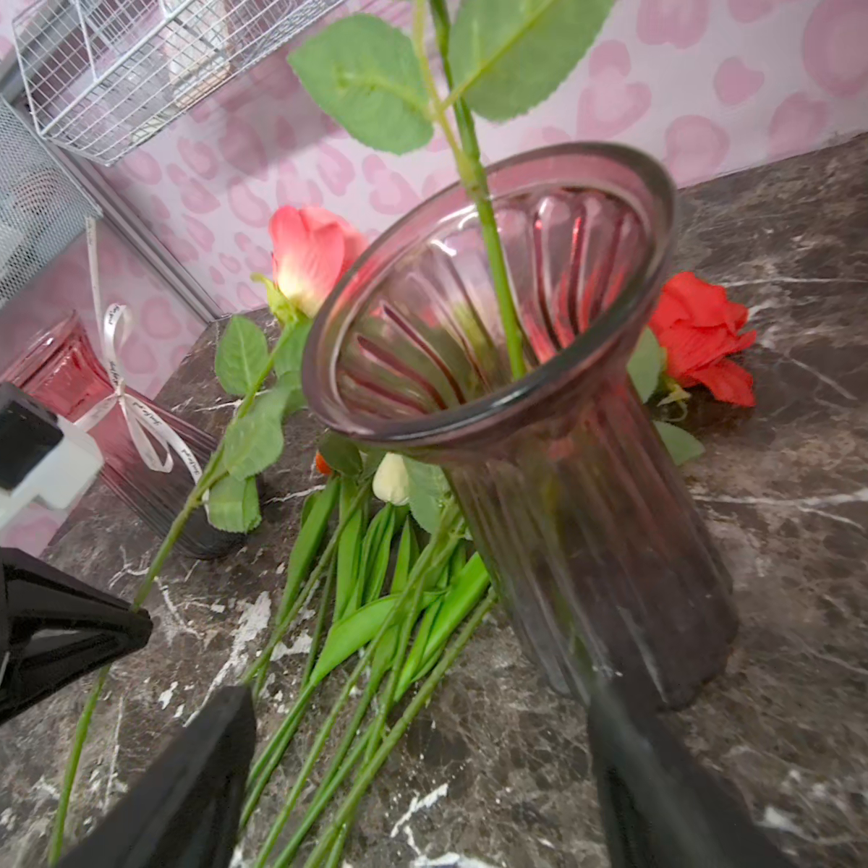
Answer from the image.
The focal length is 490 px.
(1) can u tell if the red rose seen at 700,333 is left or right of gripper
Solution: right
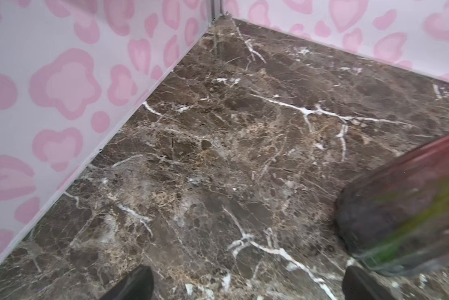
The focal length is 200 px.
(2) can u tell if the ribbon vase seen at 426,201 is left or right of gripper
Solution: right
